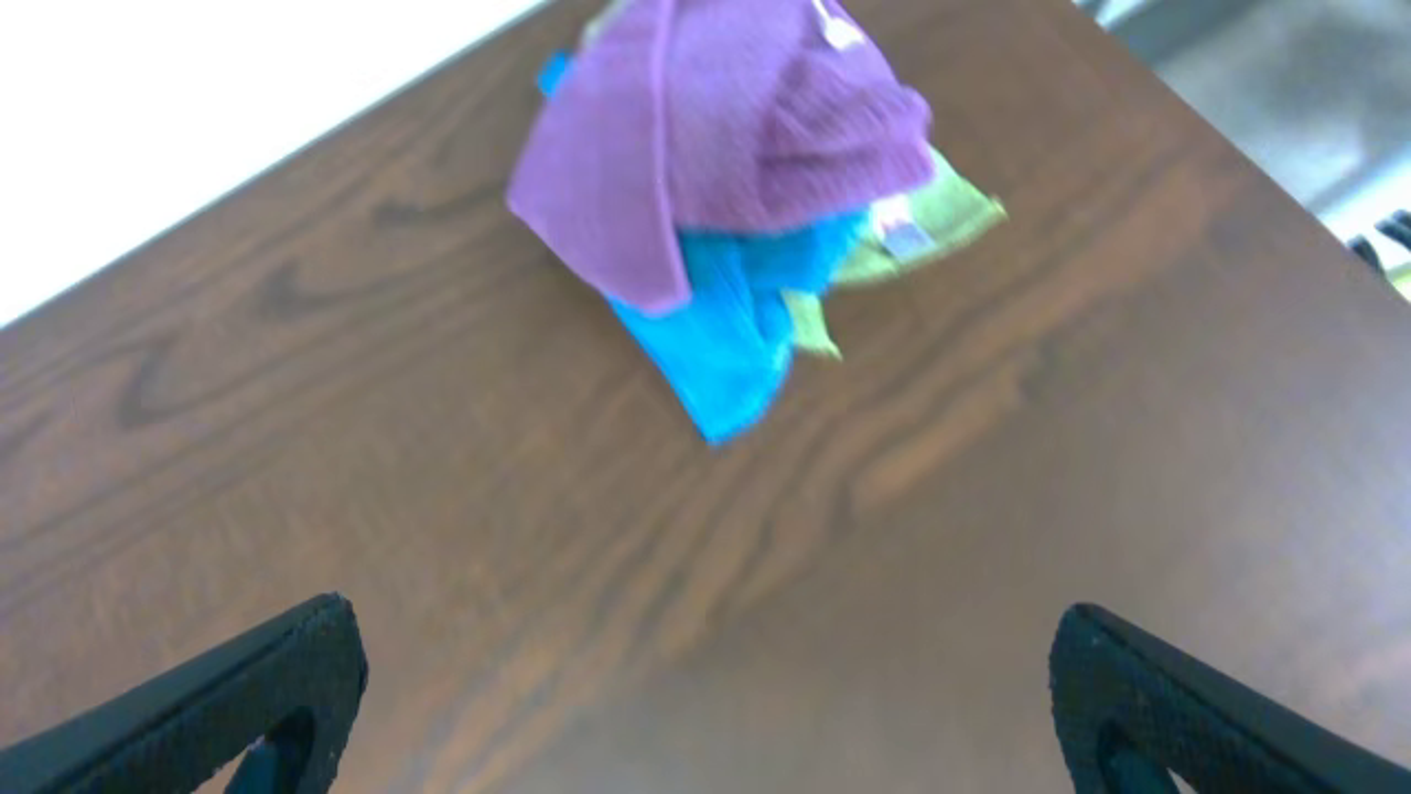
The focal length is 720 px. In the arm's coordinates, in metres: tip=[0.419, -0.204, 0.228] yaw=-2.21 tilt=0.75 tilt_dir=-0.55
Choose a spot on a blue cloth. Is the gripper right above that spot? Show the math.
Blue cloth: at (717, 345)
Where the gripper would land: (748, 637)
Gap right in the picture ~ -0.011 m
Gap up in the picture ~ 0.127 m
Picture right, in the arm's axes = (cos(yaw), sin(yaw)) = (cos(-2.21), sin(-2.21)) = (-0.597, -0.803)
Picture up, in the arm's axes = (-sin(yaw), cos(yaw)) = (0.803, -0.597)
Move = gap right * picture right + gap up * picture up = -0.011 * (-0.597, -0.803) + 0.127 * (0.803, -0.597) = (0.109, -0.067) m
Goal = tip + move = (0.419, -0.204) + (0.109, -0.067) = (0.528, -0.271) m
Distance to move = sqrt(0.109**2 + (-0.067)**2) = 0.128 m
Lined up (within 0.02 m)? 0.128 >= 0.02, so no
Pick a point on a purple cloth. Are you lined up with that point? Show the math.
Purple cloth: at (722, 129)
Where the gripper would land: (748, 637)
Gap right in the picture ~ -0.005 m
Gap up in the picture ~ 0.210 m
Picture right, in the arm's axes = (cos(yaw), sin(yaw)) = (cos(-2.21), sin(-2.21)) = (-0.597, -0.803)
Picture up, in the arm's axes = (-sin(yaw), cos(yaw)) = (0.803, -0.597)
Move = gap right * picture right + gap up * picture up = -0.005 * (-0.597, -0.803) + 0.210 * (0.803, -0.597) = (0.172, -0.121) m
Goal = tip + move = (0.419, -0.204) + (0.172, -0.121) = (0.591, -0.325) m
Distance to move = sqrt(0.172**2 + (-0.121)**2) = 0.210 m
Lined up (within 0.02 m)? 0.210 >= 0.02, so no
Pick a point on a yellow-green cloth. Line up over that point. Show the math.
Yellow-green cloth: at (957, 212)
Where the gripper would land: (748, 637)
Gap right in the picture ~ 0.108 m
Gap up in the picture ~ 0.200 m
Picture right, in the arm's axes = (cos(yaw), sin(yaw)) = (cos(-2.21), sin(-2.21)) = (-0.597, -0.803)
Picture up, in the arm's axes = (-sin(yaw), cos(yaw)) = (0.803, -0.597)
Move = gap right * picture right + gap up * picture up = 0.108 * (-0.597, -0.803) + 0.200 * (0.803, -0.597) = (0.096, -0.206) m
Goal = tip + move = (0.419, -0.204) + (0.096, -0.206) = (0.515, -0.410) m
Distance to move = sqrt(0.096**2 + (-0.206)**2) = 0.227 m
Lined up before the move (within 0.02 m)? 0.227 >= 0.02, so no
